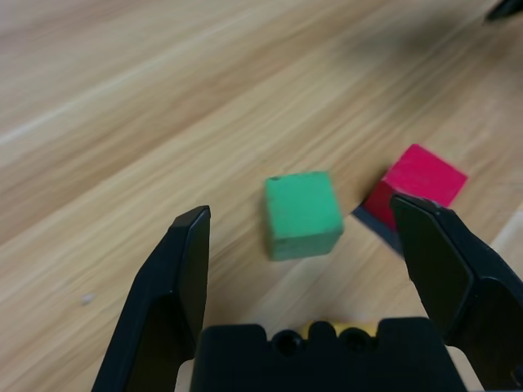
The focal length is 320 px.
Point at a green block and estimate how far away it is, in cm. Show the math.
Position in the image: (306, 218)
Edges: (299, 174), (309, 256)
Apparent span = √((309 − 299)² + (256 − 174)²) = 83 px
Actual span ≈ 5.2 cm
Distance = focal length × actual span / apparent span = 320 × 5.2 / 83 = 20.0 cm
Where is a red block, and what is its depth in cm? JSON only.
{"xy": [420, 175], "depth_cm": 19.9}
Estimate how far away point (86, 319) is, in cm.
18.7
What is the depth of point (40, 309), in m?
0.189
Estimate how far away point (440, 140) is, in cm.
26.3
